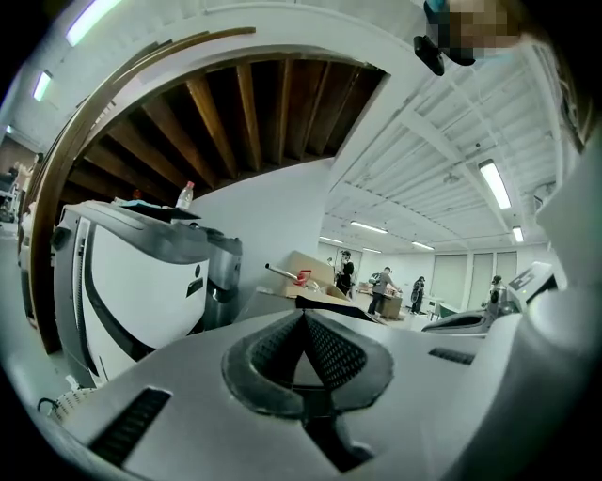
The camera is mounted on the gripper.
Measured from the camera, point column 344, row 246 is 4.81 m away.
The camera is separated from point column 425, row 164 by 1.46 m.
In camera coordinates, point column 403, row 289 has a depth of 4.49 m.
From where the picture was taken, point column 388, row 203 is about 2.67 m away.
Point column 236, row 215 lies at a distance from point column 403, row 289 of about 5.86 m.
